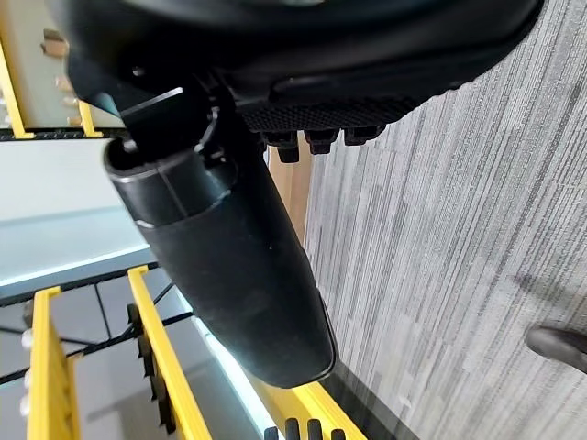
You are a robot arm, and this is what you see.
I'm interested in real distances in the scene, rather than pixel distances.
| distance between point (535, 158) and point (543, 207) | 9.6 cm |
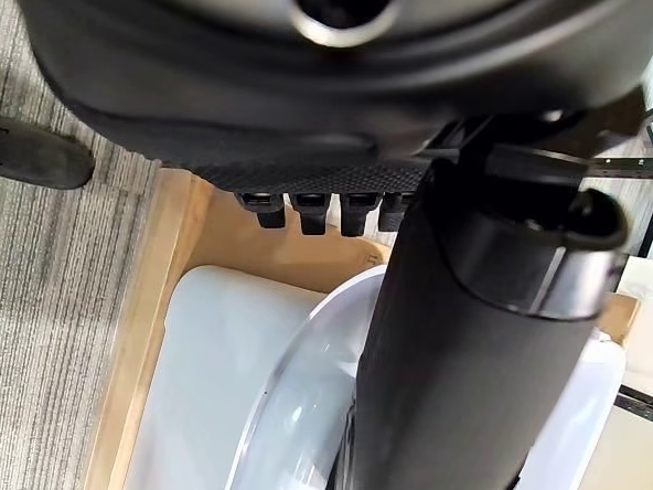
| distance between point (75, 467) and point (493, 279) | 69.6 cm |
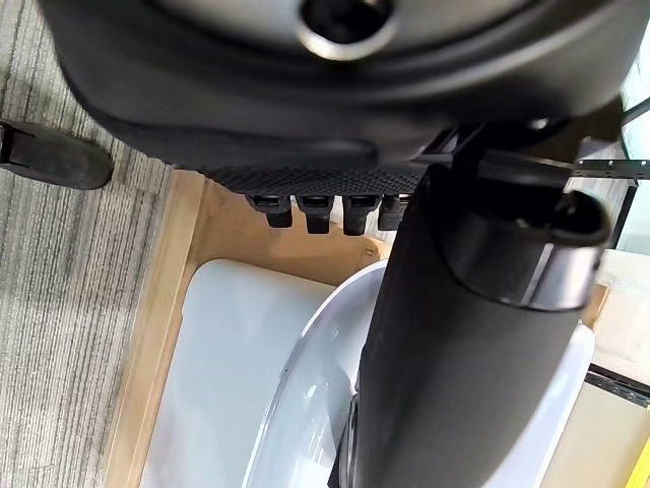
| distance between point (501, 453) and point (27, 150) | 58.0 cm |
